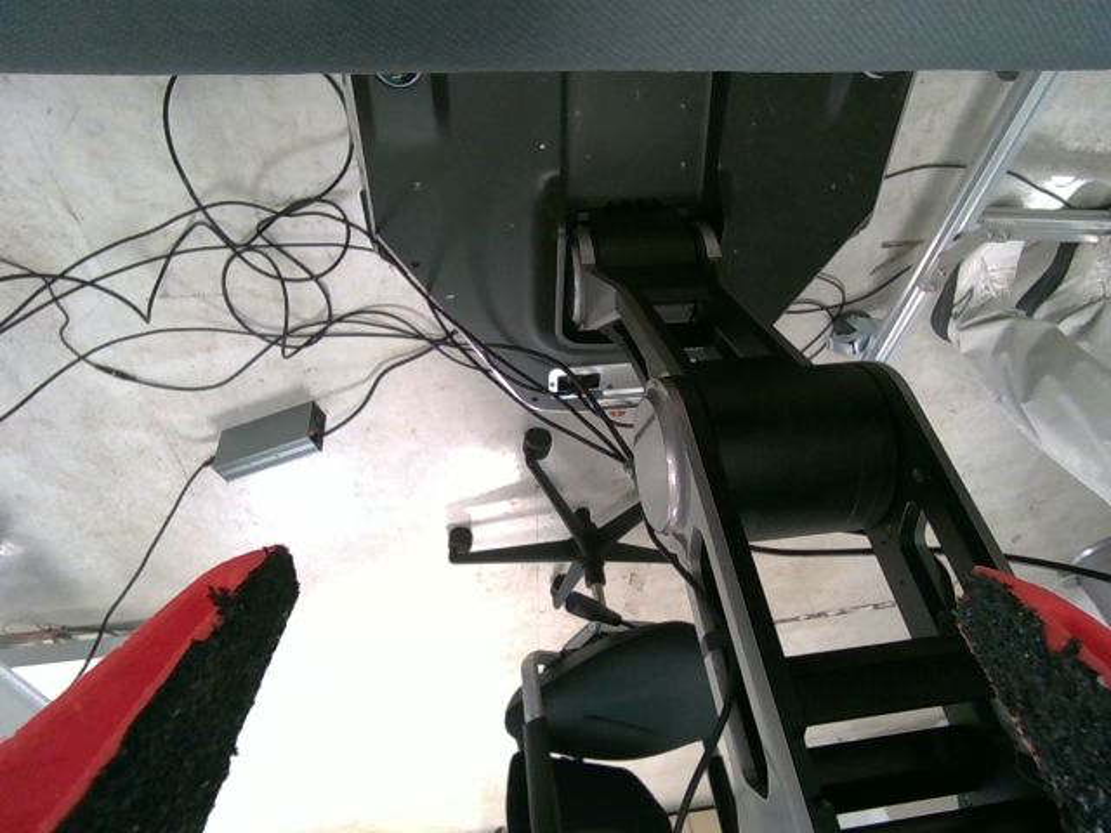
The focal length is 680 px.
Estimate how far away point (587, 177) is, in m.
0.77
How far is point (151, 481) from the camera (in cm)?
140.2
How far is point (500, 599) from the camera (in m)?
1.91
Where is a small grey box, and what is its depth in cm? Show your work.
Location: (266, 439)
Edges: (212, 460), (325, 422)
Size in the image = sqrt((325 - 212)**2 + (460 - 422)**2) = 119 px
Physical size ~ 23.1 cm
Distance from the camera = focal length * physical size / size in the image = 680 * 23.1 / 119 = 132.0 cm
